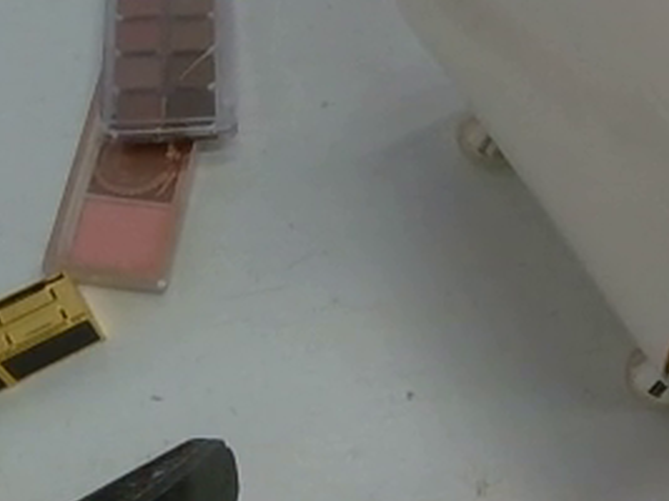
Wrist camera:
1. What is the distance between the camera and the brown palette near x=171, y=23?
44.5 cm.
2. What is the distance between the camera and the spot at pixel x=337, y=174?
42.2 cm.
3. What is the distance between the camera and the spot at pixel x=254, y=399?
37.7 cm.
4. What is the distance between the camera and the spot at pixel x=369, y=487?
35.8 cm.
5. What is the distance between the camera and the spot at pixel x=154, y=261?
40.0 cm.
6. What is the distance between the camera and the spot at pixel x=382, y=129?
43.2 cm.
